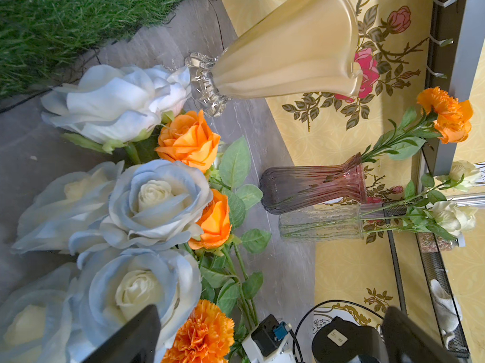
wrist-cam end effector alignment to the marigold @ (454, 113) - right: 258 millimeters / up: 35 millimeters
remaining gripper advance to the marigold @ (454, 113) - 261 millimeters
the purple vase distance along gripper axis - 372 millimeters
